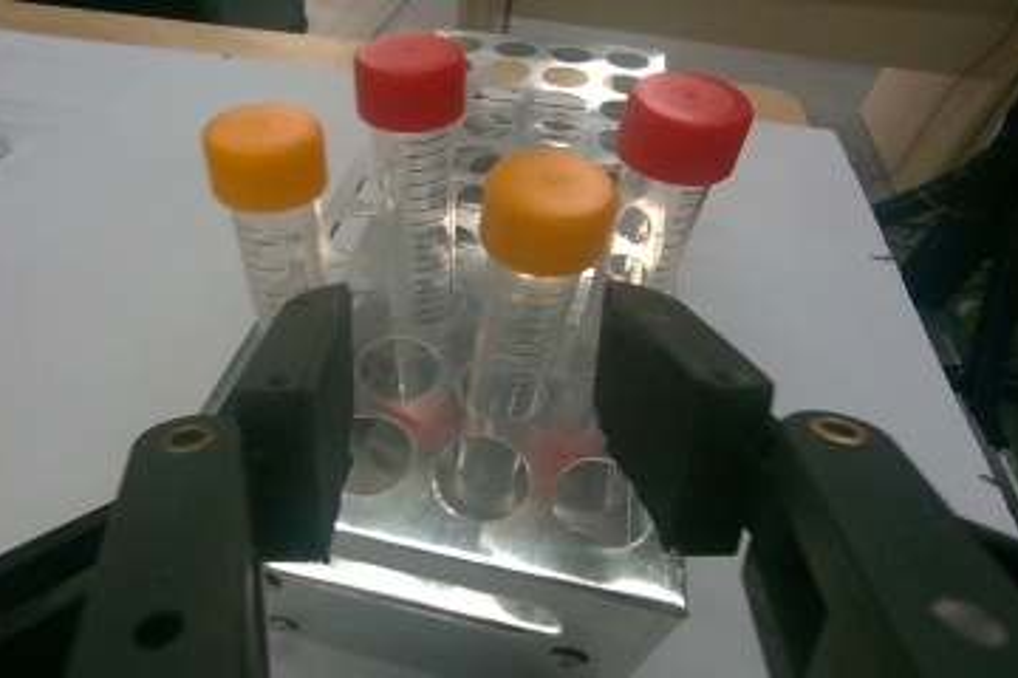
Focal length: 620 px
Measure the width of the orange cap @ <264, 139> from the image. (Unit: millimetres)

19 mm

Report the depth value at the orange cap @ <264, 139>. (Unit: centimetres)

10.3 cm

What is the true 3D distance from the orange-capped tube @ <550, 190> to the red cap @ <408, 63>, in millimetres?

38 mm

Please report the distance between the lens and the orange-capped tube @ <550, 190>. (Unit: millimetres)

95 mm

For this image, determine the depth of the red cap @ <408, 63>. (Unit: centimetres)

11.0 cm

